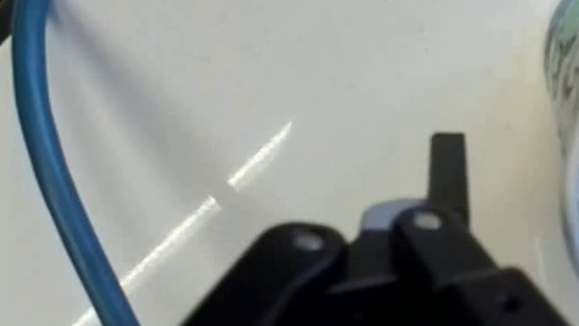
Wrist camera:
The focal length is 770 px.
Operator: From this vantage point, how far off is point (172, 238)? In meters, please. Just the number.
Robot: 0.275
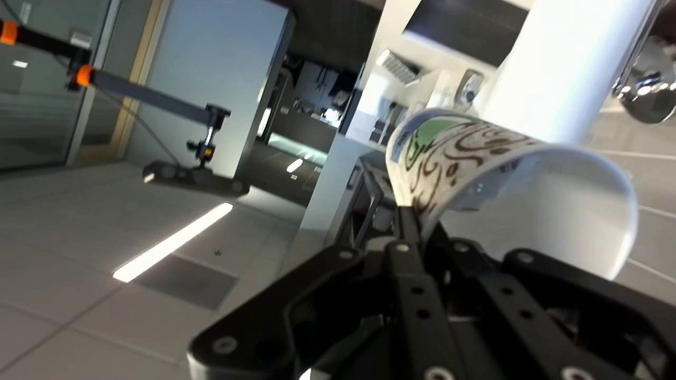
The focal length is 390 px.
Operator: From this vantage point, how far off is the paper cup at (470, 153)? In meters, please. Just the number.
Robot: 0.150
